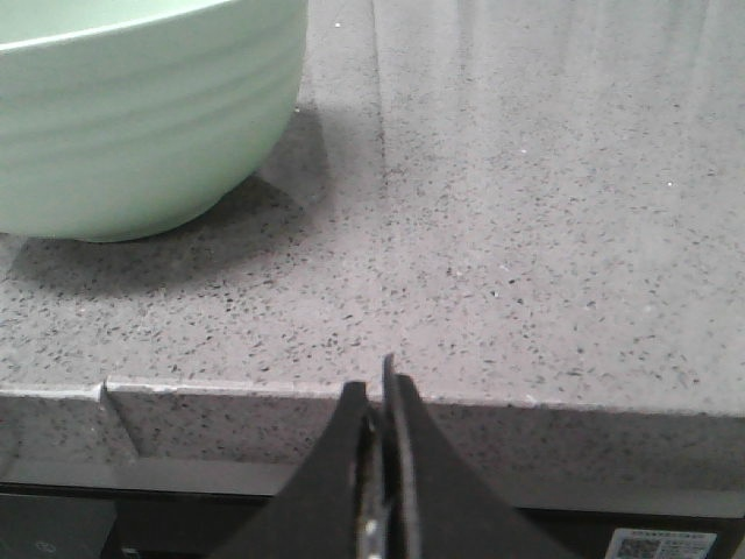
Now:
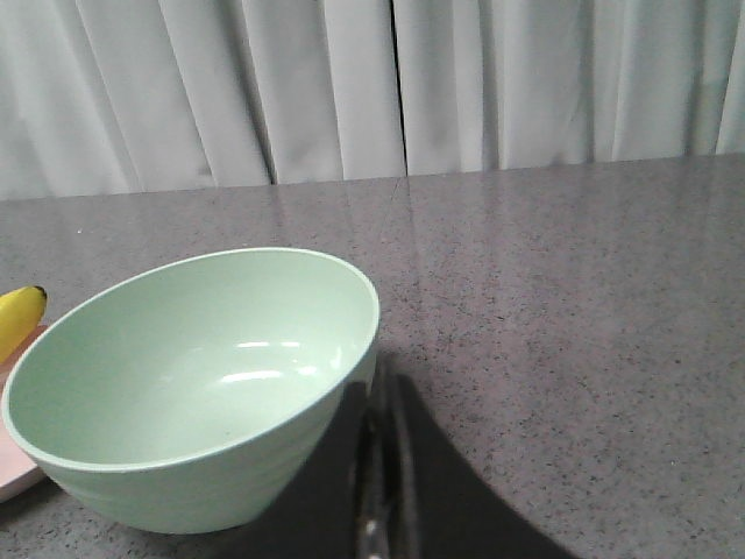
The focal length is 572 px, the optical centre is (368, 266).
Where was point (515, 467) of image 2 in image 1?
[478, 195]
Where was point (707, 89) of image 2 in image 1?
out of view
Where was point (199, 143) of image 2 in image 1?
out of view
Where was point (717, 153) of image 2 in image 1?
out of view
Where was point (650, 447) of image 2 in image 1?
[643, 174]
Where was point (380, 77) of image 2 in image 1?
out of view
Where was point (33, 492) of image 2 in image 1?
out of view
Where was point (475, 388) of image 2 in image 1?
[436, 135]
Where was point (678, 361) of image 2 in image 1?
[678, 106]
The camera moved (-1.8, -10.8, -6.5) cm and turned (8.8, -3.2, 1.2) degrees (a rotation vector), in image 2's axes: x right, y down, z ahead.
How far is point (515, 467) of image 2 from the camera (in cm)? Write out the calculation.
Match in image 1: (478, 195)
Lens distortion: small
With the camera's turn undone = (478, 195) rotated by (-8.8, 3.2, -1.2) degrees = (510, 280)
Disparity in y = 280 − 467 = -187 px
Pixels from centre = 280 − 266 = 14 px
Depth = (focal length × move down − pixels from centre × move ahead) / disparity = (572 × (-10.8) − 14 × (-6.5)) / (-187) = (-6177.6 − (-91)) / (-187) = -6086.6 / (-187) = 32.5 cm
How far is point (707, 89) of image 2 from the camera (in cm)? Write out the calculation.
Match in image 1: out of view, so can't triangulate
Estimated depth ≈ 68.7 cm
